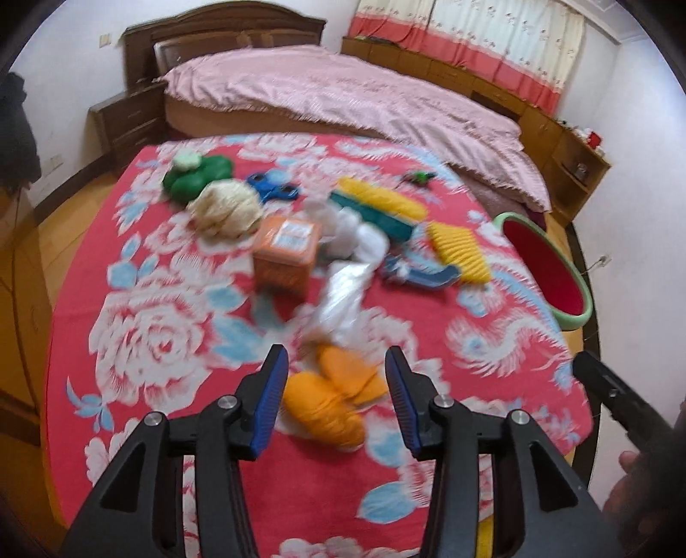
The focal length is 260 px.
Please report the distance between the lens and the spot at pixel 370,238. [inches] 8.8 in
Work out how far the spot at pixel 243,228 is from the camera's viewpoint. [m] 0.232 m
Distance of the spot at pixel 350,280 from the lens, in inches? 7.9 in
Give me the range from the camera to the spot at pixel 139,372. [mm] 149 mm
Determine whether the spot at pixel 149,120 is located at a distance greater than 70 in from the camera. no
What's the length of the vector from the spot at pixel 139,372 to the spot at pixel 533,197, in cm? 90.4 cm
